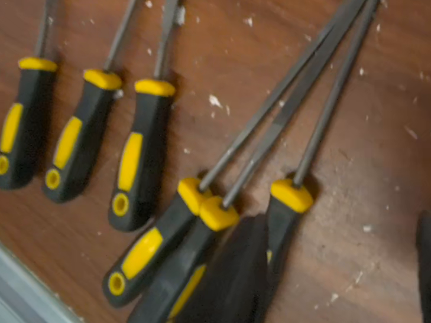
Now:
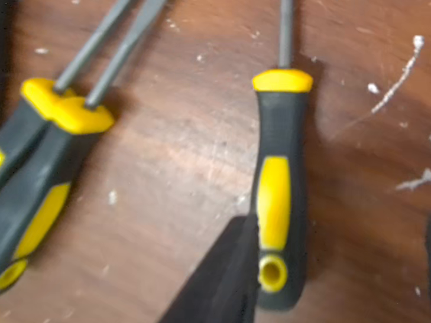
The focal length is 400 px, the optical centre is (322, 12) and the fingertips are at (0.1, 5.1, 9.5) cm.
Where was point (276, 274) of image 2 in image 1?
out of view
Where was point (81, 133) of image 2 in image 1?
[218, 229]
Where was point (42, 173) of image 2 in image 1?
[191, 256]
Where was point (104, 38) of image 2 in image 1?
[236, 150]
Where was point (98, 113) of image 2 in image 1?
[230, 212]
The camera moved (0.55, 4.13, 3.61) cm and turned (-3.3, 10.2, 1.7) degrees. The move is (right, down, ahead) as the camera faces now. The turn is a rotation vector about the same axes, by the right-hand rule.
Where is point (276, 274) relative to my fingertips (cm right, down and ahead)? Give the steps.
In image 1: out of view, so can't triangulate
Depth ≈ 10.9 cm
Right of the camera ≈ -1.3 cm
Down from the camera ≈ 6.7 cm
Offset = (right, down, depth) - fingertips = (-1.3, 6.7, 10.9) - (0.1, 5.1, 9.5) = (-1.4, 1.6, 1.4) cm
Between the fingers? no
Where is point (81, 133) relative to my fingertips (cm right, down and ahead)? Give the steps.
In image 1: (218, 229)
Lens distortion: small, but non-square pixels can throw off triangulation
Depth ≈ 12.7 cm
Right of the camera ≈ -7.7 cm
Down from the camera ≈ 3.6 cm
Offset = (right, down, depth) - fingertips = (-7.7, 3.6, 12.7) - (0.1, 5.1, 9.5) = (-7.8, -1.5, 3.2) cm
Between the fingers? no
